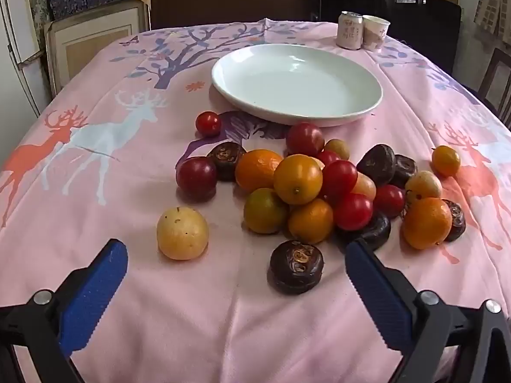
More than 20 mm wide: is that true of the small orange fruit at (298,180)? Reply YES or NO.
YES
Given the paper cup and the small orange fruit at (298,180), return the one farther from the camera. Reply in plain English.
The paper cup is further.
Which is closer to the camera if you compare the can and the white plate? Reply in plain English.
I'd say the white plate.
